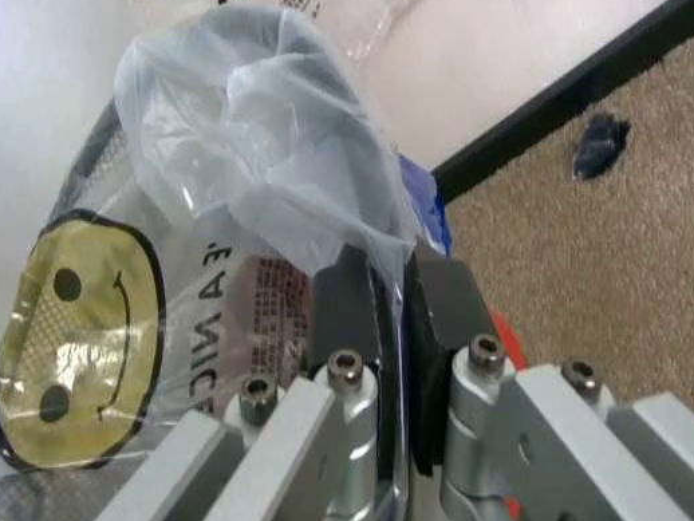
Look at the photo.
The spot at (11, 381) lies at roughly 20.8 cm from the camera.
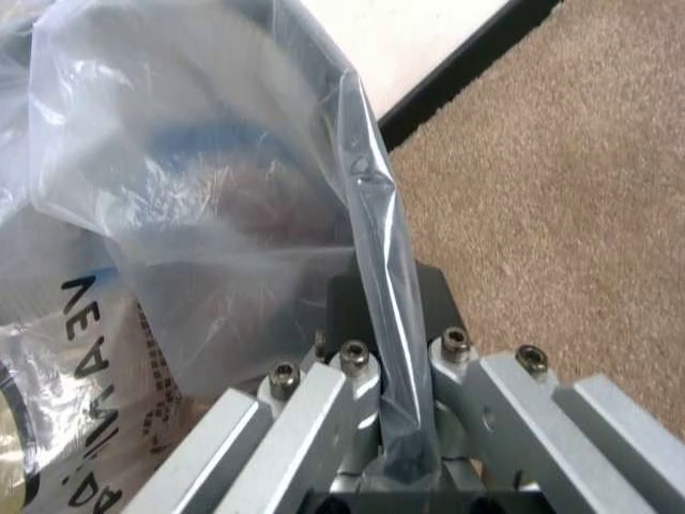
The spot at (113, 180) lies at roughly 14.7 cm from the camera.
